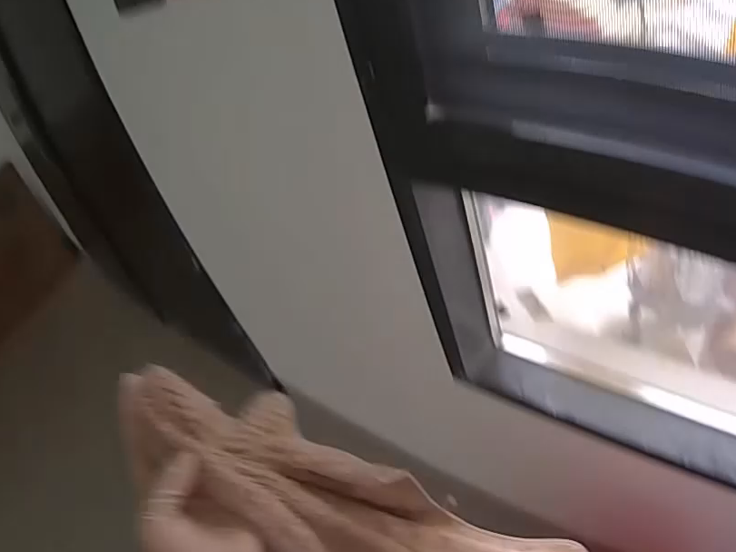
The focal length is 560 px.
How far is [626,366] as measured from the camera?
0.82 meters

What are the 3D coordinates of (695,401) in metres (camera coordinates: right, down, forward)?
(0.494, 0.191, 0.727)

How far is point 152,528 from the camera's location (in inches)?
11.51

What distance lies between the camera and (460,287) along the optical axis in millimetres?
814

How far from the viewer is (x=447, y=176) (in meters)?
0.63

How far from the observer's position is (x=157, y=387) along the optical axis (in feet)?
1.03

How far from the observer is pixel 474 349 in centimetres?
89.7

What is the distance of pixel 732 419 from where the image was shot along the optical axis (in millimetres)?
687

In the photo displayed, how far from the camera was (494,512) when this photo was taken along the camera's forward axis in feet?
3.94

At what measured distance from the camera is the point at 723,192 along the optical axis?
1.453ft

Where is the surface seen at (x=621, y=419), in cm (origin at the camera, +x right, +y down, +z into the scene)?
(37.5, 21.5, 75.2)
